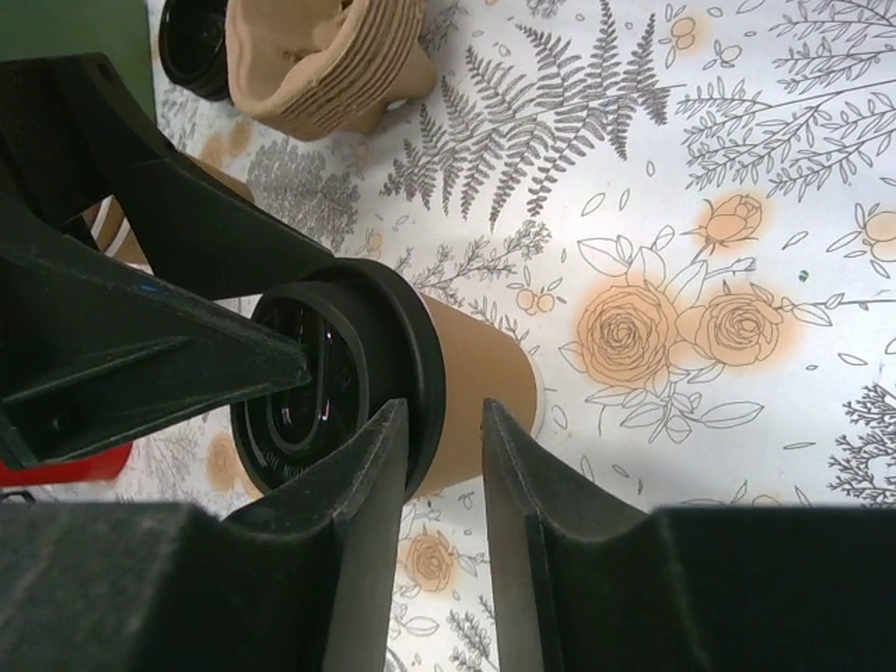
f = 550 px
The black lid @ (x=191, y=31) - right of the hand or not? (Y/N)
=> N
